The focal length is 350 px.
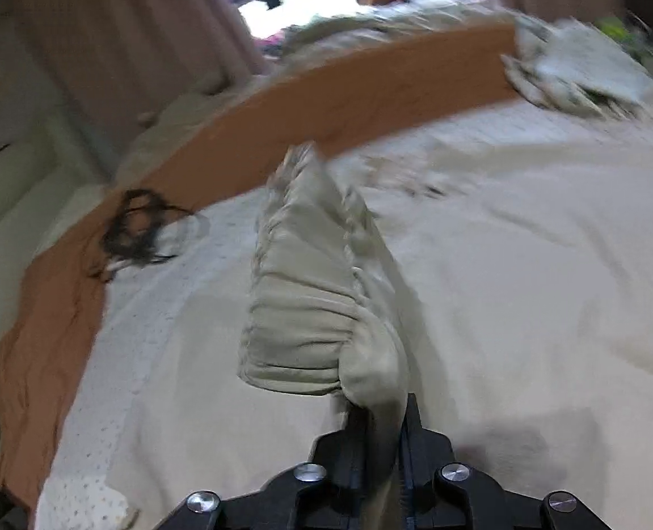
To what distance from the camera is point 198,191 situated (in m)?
0.661

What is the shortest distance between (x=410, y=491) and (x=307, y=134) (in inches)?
25.04

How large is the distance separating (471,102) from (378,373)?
0.644 m

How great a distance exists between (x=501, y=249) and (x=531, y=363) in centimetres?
12.2

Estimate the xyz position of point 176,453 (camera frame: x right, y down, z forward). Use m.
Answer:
(-0.156, 0.176, 0.286)

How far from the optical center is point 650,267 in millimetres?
192

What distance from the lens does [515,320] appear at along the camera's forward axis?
0.218 m

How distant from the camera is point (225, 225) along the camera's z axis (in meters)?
0.600

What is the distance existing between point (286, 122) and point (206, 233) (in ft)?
0.833

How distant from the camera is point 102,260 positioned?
67.2 centimetres

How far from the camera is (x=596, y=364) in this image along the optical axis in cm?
16.3

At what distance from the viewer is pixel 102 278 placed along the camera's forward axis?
2.140 ft

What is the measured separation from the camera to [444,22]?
23.79 inches

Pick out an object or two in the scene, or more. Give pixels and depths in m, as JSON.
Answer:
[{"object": "jacket", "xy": [574, 295], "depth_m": 0.210}]

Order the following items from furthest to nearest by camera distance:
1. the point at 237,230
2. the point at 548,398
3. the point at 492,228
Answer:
the point at 237,230, the point at 492,228, the point at 548,398

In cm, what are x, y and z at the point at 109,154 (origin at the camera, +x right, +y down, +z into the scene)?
(-95.0, -50.6, 125.2)

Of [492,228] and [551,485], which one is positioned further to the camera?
[492,228]
